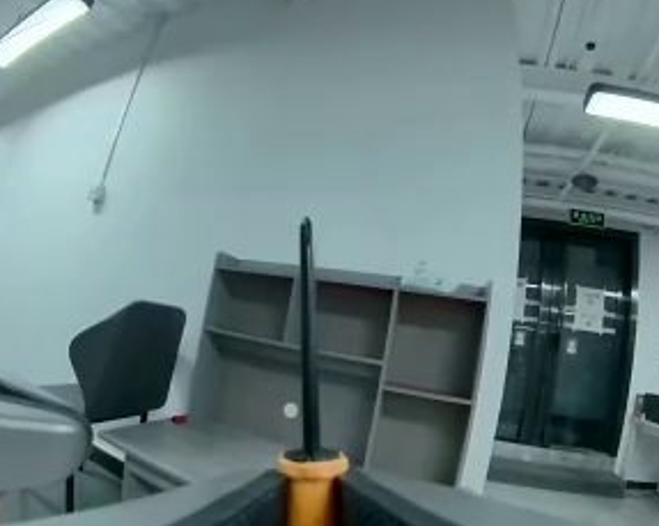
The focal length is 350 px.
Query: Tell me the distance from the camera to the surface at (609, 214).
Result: 9.4 ft.
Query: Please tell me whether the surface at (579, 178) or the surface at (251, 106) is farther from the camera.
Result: The surface at (579, 178).
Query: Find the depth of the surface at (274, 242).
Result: 4.1 ft.
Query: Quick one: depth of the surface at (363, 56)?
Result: 4.4 ft.
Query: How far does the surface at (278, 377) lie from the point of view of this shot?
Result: 3.7 ft.
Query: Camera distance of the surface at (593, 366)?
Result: 9.8 ft.
